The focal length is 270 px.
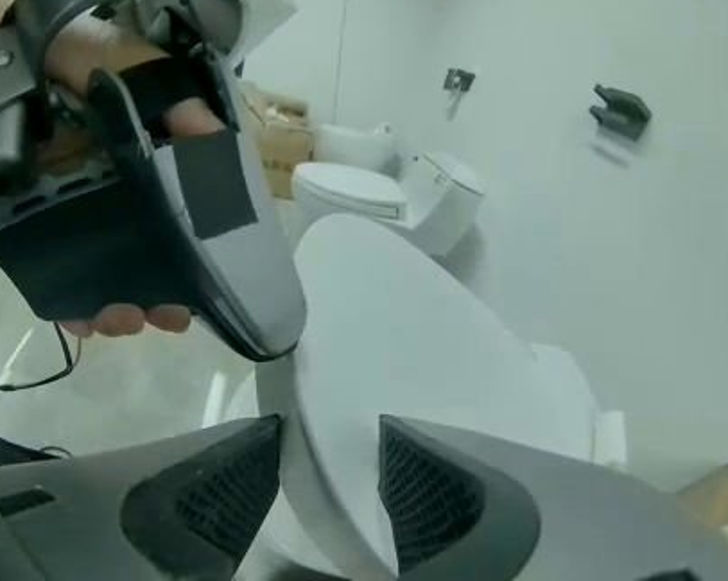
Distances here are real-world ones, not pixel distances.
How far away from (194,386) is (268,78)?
2695 millimetres

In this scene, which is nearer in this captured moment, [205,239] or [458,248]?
[205,239]

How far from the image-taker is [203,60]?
0.187 ft

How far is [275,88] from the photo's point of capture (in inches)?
83.35

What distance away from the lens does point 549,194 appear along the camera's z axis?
0.864 m

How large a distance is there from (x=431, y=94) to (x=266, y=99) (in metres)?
1.289

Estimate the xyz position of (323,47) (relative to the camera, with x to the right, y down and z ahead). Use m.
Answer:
(-0.305, -2.212, 1.939)

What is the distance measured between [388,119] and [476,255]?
1.989 meters

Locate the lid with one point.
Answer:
(422, 339)

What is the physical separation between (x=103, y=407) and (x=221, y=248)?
0.864 meters

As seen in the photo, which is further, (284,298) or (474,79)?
(474,79)

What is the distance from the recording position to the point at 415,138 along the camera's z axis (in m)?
2.022

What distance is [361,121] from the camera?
243.5 centimetres

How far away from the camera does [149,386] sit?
612 millimetres

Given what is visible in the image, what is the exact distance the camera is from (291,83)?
2.112 metres

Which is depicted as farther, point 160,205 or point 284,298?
point 284,298

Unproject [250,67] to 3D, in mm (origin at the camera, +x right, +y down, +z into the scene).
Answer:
(-1003, -2095, 1940)

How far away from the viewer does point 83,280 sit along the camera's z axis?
0.062m
